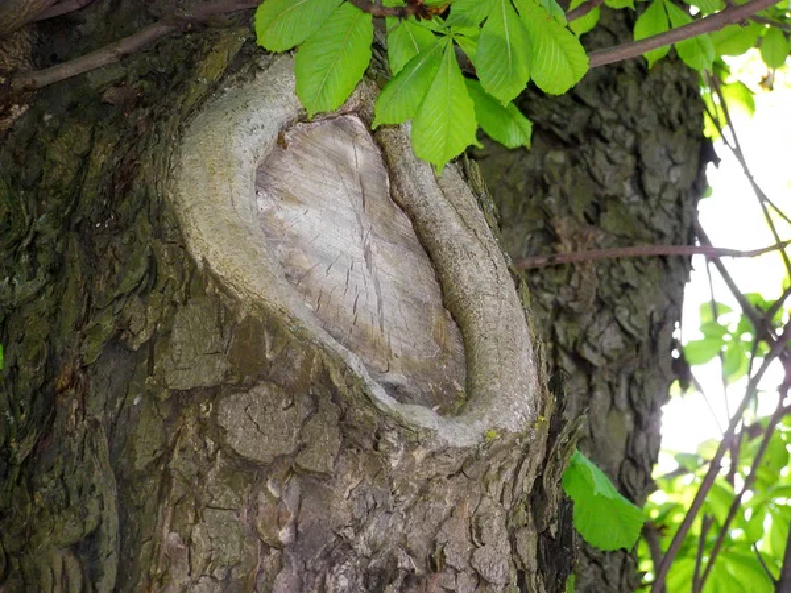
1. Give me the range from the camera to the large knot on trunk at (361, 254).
about 112.8 cm
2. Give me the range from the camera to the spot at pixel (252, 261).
about 102.9 cm
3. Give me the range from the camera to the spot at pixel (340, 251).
about 111.8 cm
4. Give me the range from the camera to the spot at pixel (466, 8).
about 101.8 cm
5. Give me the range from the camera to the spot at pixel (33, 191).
about 114.7 cm
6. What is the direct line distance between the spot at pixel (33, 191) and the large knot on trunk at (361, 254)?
about 26.7 cm
